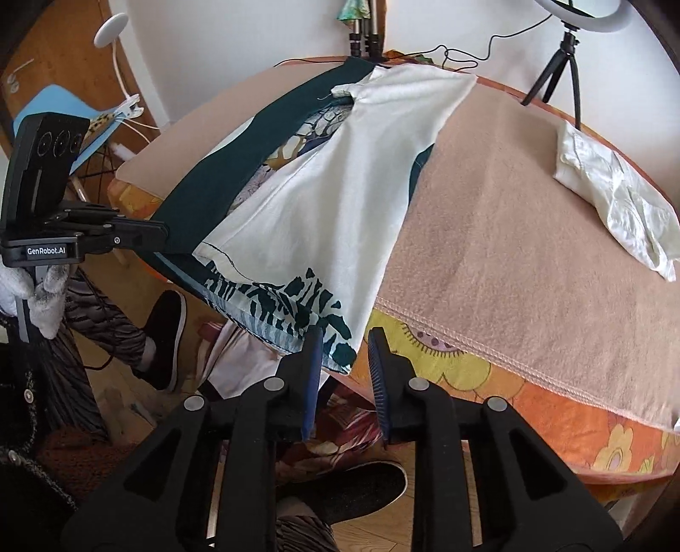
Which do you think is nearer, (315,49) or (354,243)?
(354,243)

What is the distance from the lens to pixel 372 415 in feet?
1.349

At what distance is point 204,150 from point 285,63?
0.497 metres

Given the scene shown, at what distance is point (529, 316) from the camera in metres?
0.144

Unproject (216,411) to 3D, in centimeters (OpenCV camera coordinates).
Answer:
(-3.8, 4.4, 6.6)

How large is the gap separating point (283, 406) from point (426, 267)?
0.437ft

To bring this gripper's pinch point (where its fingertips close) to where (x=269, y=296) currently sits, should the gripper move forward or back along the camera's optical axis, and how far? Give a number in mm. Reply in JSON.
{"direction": "forward", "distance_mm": 39}

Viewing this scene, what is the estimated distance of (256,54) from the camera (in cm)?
64.9

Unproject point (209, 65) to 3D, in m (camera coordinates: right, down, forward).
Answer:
(-0.563, -0.877, 0.763)

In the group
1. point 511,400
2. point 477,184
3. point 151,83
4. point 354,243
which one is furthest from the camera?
point 151,83

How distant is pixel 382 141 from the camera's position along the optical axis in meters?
0.247

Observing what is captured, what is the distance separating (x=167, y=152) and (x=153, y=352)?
0.417 m

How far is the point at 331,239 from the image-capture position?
0.186 m

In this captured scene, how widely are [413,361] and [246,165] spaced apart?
241 mm

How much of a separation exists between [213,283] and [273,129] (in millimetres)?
213

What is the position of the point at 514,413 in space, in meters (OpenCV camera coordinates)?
(0.052, 0.044, 0.057)

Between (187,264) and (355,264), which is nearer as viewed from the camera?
(355,264)

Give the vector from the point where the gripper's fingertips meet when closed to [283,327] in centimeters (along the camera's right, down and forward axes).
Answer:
(-3.6, 0.0, 2.8)

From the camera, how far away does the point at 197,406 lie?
0.205ft

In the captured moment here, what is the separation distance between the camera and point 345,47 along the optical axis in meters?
0.528

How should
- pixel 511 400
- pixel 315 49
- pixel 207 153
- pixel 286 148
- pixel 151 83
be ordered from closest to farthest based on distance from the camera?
pixel 511 400 → pixel 286 148 → pixel 207 153 → pixel 315 49 → pixel 151 83

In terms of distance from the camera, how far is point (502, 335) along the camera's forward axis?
0.141 meters

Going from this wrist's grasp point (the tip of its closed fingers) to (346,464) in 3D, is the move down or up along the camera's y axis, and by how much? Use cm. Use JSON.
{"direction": "down", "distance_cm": 30.5}

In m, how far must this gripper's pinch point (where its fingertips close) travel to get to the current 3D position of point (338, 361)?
0.016

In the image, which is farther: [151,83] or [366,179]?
[151,83]

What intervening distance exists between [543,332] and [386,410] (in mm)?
141

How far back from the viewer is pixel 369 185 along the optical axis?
21.2 centimetres
